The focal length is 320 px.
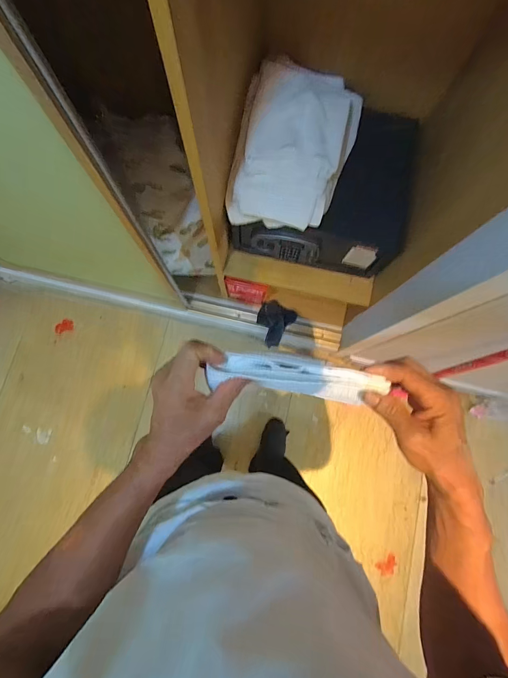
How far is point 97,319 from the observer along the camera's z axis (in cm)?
123.4

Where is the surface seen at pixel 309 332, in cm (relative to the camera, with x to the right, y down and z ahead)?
(20.4, -2.5, 116.6)

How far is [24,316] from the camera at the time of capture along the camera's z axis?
1228 millimetres

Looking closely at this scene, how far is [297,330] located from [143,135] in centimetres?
74.1

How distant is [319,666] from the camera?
0.592 ft

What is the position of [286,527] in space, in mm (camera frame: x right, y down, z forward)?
(34, 197, 333)

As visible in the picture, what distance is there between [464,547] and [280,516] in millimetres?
173

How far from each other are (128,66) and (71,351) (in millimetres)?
918

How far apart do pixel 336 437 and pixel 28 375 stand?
3.829 feet

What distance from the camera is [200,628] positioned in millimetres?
192

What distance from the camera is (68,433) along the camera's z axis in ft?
3.788

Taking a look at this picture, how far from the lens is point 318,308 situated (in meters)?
1.230

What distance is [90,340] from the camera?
1.223 m

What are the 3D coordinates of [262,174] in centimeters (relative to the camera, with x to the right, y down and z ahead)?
(1.8, -34.5, 66.8)

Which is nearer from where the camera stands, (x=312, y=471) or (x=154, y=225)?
(x=154, y=225)

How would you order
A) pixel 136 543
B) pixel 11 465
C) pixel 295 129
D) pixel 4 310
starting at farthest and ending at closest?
1. pixel 4 310
2. pixel 11 465
3. pixel 295 129
4. pixel 136 543

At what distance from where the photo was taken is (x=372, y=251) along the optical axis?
2.689 feet

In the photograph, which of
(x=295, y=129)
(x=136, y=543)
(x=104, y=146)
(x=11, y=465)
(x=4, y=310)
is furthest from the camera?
(x=4, y=310)

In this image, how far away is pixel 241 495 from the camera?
39.6cm

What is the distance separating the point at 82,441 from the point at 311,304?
38.75 inches

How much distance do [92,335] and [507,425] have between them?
1.607 m

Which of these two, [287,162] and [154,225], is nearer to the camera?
[287,162]

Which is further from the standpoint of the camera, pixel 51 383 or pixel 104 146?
pixel 51 383
